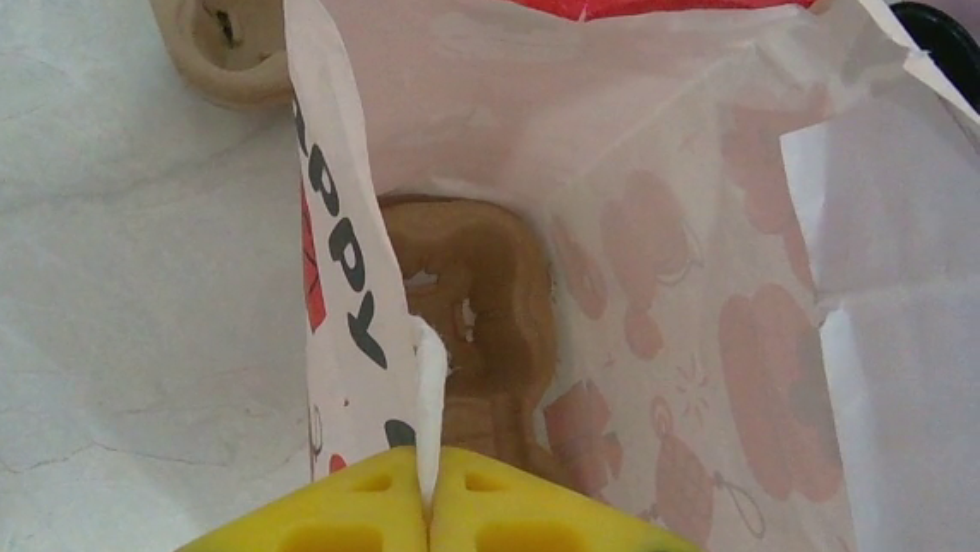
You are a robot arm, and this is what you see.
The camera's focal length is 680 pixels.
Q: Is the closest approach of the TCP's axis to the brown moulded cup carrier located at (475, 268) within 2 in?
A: nope
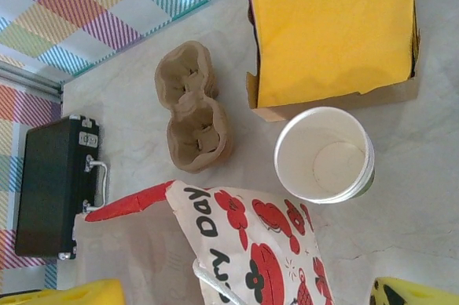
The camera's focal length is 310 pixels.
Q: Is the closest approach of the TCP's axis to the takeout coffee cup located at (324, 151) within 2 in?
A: nope
